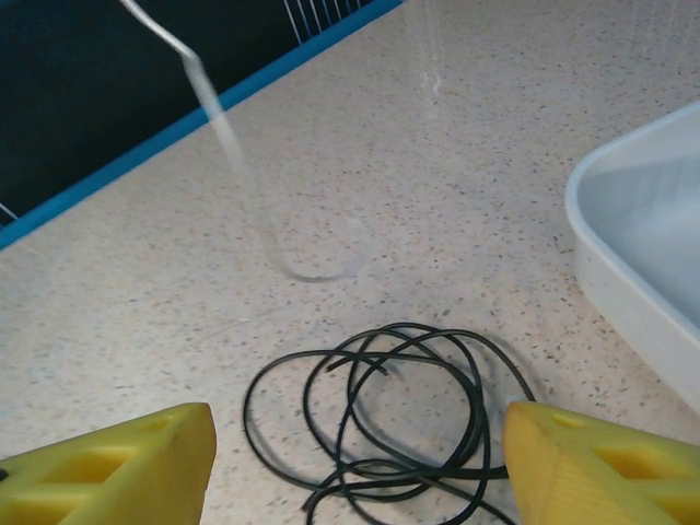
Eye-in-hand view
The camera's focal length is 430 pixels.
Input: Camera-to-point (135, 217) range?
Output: Looks like 41.9 cm.
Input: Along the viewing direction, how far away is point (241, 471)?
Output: Approximately 23.1 cm.
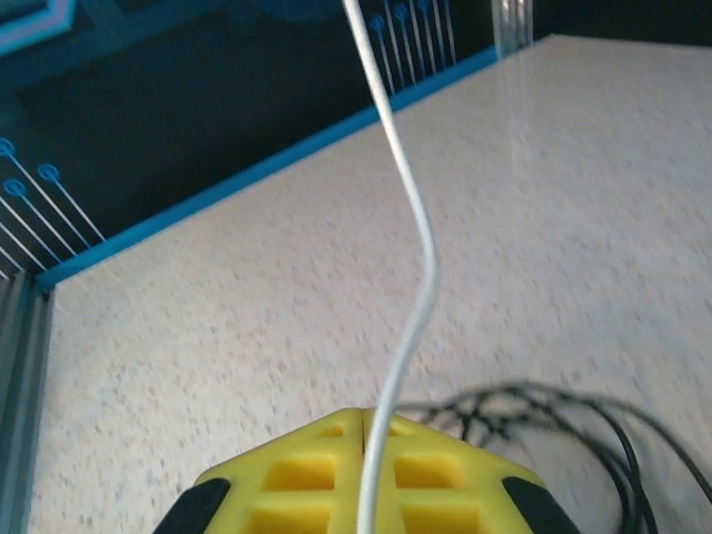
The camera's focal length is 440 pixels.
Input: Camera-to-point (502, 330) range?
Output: Looks like 25.8 cm.
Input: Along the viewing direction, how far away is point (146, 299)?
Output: Approximately 38.5 cm.
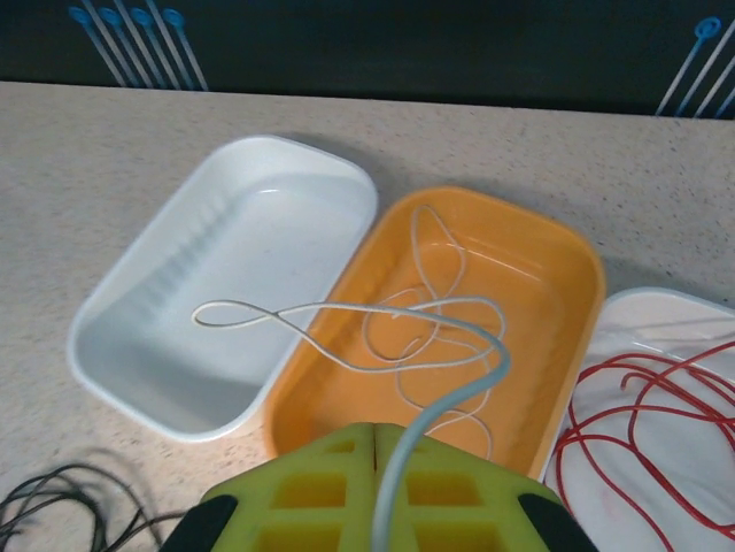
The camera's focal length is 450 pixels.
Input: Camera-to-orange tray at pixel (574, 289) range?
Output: Looks like 32.9 cm.
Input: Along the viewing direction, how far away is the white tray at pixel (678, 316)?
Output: Approximately 30.4 cm.
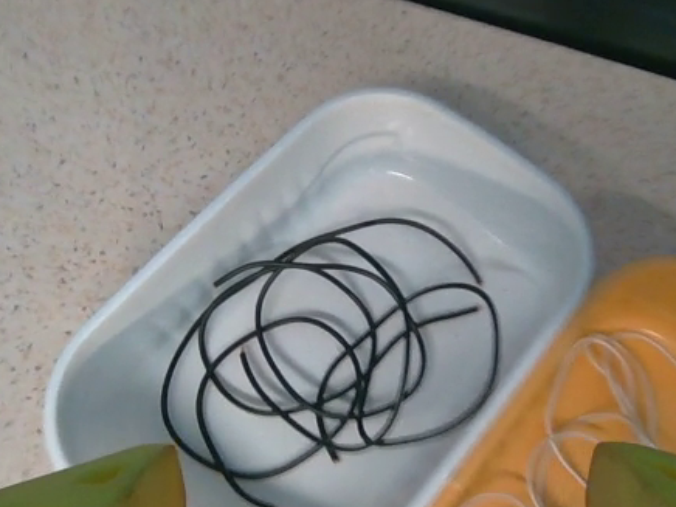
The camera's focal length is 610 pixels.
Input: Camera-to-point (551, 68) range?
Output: Looks like 39.9 cm.
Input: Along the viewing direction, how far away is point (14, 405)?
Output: Approximately 33.1 cm.
